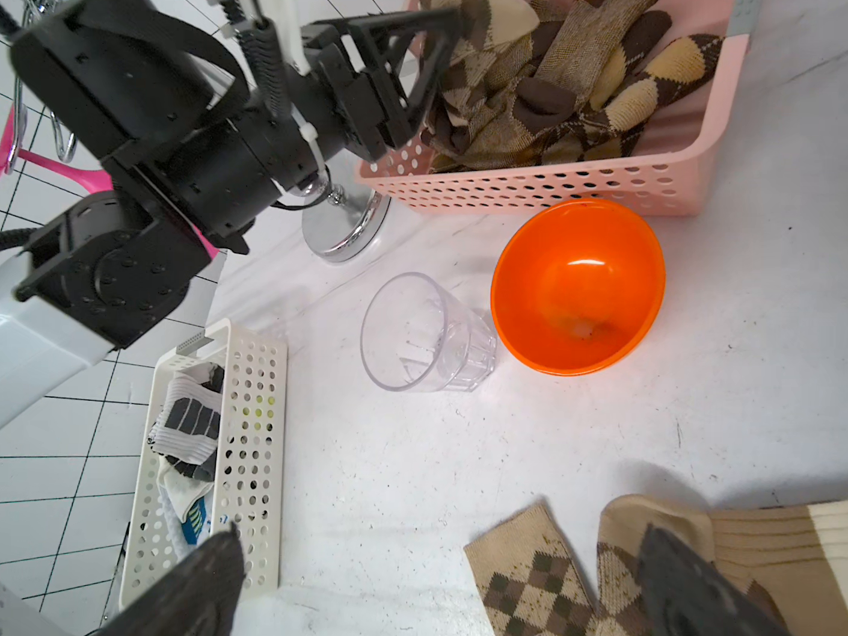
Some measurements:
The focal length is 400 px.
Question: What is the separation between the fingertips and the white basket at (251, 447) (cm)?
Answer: Something like 42.1 centimetres.

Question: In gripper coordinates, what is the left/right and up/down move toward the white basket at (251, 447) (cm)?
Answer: It's 21.1 centimetres to the left and 23.0 centimetres down in the gripper's frame.

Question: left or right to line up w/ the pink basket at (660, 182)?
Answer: The pink basket at (660, 182)? right.

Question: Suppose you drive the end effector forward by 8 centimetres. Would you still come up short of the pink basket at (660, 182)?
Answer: yes

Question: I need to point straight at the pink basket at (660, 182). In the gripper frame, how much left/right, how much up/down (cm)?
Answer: The alignment correction needed for the pink basket at (660, 182) in gripper coordinates is 13.1 centimetres to the right and 5.1 centimetres up.

